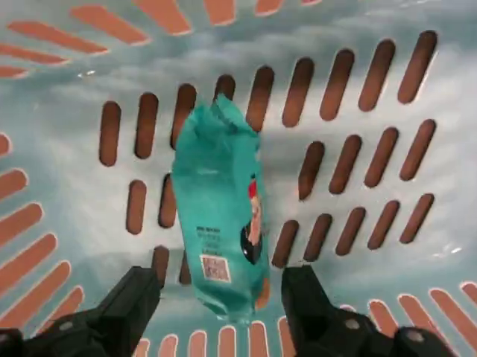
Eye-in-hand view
I'd like to know the width of the potato chips. Reply in plain English.
=> 1.6 inches
How far away does the potato chips sit from the point where this was shot? Reply in plain English.
=> I'd estimate 5.3 inches.
